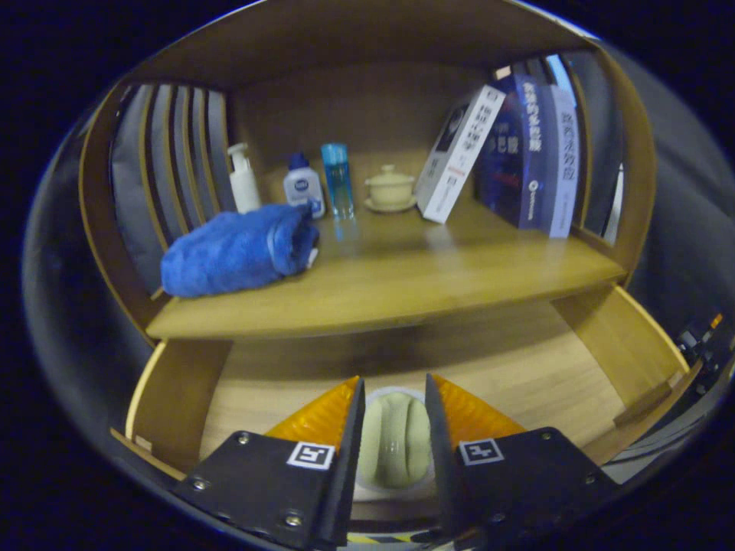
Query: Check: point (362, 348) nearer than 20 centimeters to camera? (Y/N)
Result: N.
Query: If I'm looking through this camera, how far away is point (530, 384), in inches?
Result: 7.8 inches.
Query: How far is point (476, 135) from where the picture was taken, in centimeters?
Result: 25.2 centimeters.
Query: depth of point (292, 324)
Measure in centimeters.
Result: 17.8 centimeters.
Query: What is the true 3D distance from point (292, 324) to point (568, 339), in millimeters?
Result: 319 millimeters.
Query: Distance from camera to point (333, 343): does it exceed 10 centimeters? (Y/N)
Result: Y.
